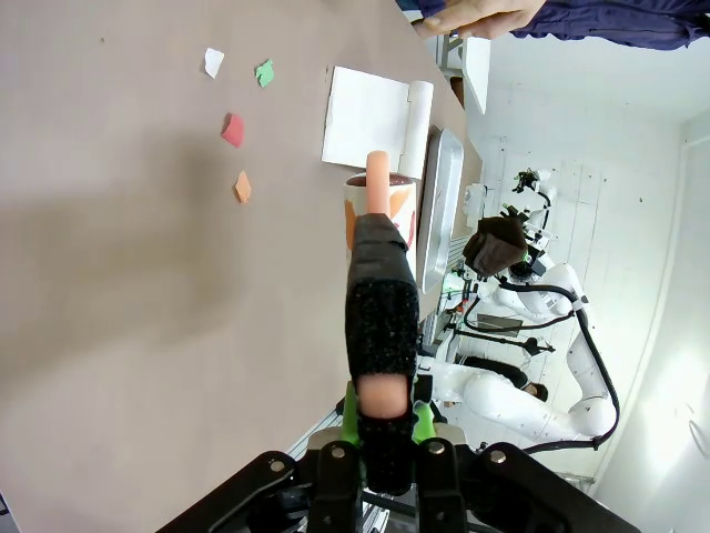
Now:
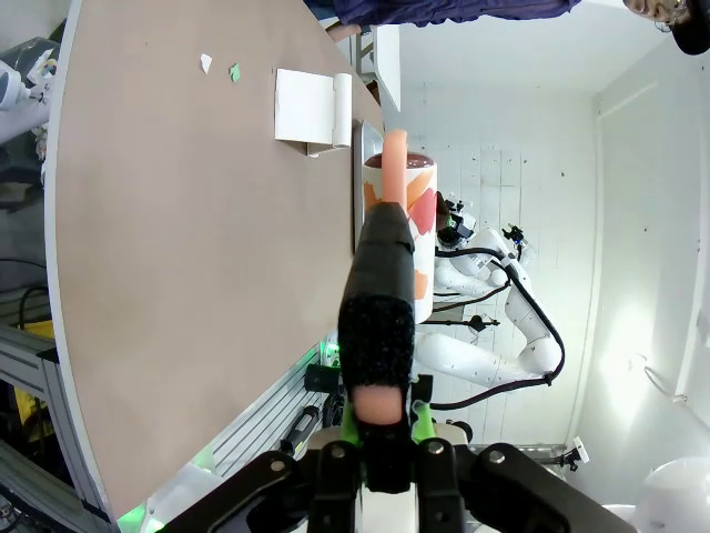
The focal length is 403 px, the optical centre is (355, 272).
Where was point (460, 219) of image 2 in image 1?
[537, 252]
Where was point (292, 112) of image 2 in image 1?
[348, 128]
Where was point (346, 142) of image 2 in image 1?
[416, 175]
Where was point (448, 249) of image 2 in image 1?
[518, 282]
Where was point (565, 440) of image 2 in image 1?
[594, 475]
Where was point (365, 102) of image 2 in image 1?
[448, 106]
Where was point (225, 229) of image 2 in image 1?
[232, 292]
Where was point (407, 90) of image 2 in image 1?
[495, 87]
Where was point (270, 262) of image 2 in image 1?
[297, 319]
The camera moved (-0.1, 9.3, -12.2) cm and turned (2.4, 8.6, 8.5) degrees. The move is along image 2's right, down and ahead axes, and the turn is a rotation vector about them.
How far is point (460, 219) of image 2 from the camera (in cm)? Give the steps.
Match in image 1: (537, 252)
Lens distortion: too large to triangulate
Depth ~ 117.5 cm
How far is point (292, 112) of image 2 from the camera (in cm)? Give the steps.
Match in image 1: (348, 128)
Lens distortion: too large to triangulate
Depth ~ 51.6 cm
